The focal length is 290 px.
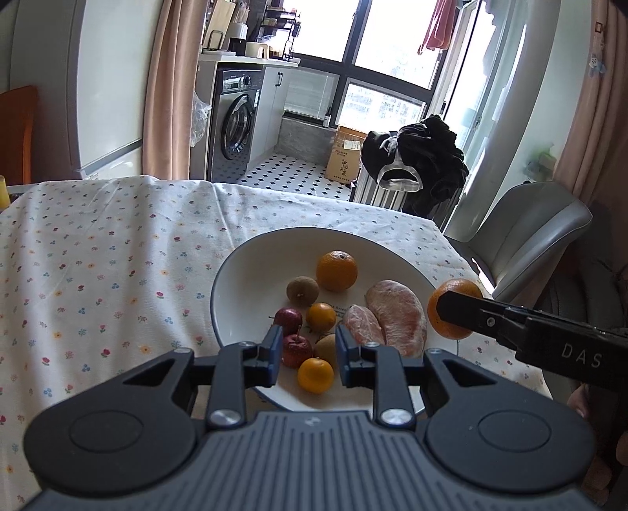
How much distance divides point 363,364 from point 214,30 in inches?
66.04

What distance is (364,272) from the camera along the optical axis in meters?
0.29

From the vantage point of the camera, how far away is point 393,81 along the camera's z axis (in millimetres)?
2130

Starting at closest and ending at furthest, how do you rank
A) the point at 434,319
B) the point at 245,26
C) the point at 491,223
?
the point at 434,319, the point at 491,223, the point at 245,26

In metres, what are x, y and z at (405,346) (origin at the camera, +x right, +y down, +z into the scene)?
(0.078, 0.069, 0.225)

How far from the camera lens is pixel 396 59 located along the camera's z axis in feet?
6.58

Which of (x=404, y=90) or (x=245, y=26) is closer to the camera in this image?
(x=245, y=26)

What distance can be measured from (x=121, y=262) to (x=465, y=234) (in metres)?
1.28

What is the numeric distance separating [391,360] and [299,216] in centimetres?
32.0

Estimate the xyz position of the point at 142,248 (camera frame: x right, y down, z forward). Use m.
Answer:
(-0.171, -0.014, 0.261)

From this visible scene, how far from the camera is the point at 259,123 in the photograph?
199.4cm

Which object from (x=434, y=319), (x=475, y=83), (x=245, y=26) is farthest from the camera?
(x=245, y=26)

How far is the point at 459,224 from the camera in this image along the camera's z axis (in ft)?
3.85

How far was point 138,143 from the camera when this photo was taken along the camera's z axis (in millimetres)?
894

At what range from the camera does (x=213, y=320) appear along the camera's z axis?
18.3 centimetres

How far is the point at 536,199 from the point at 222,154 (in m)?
1.62

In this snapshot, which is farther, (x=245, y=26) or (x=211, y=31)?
(x=245, y=26)

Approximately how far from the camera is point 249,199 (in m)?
0.39

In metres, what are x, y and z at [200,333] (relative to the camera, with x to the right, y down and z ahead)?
(-0.087, 0.056, 0.215)

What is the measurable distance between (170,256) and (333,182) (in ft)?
7.24

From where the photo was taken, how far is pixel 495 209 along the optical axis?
1.01 m

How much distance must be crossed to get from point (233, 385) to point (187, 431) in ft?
0.07

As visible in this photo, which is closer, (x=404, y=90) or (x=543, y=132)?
(x=543, y=132)
